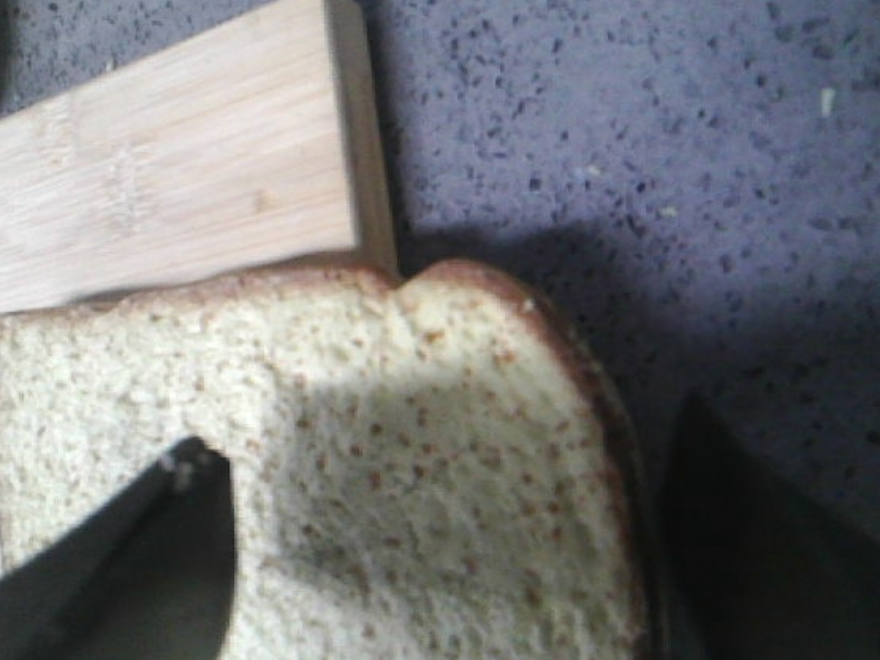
What about the wooden cutting board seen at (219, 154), within 20 cm of the jaw tips? Answer: yep
How far should you strafe to line up with the bread slice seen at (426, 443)? Answer in centimetres. Answer: left: 0.3
How much does the wrist need to advance for the fingertips to be even with the bread slice? Answer in centimetres. Digits only. Answer: 1.2
